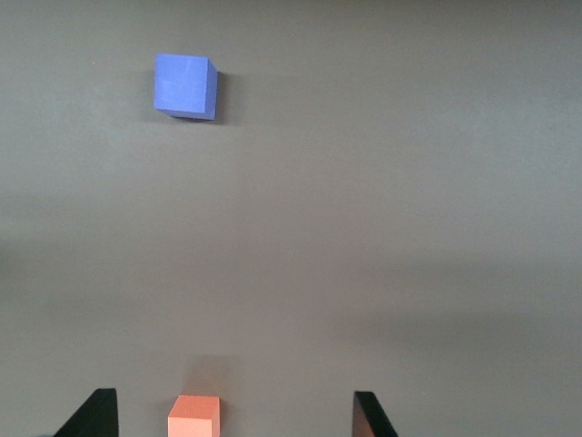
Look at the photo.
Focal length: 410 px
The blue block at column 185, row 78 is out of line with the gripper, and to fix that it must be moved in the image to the right.
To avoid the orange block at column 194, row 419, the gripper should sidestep right.
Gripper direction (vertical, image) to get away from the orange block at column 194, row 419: up.
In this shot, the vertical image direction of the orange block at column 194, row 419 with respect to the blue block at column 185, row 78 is down.
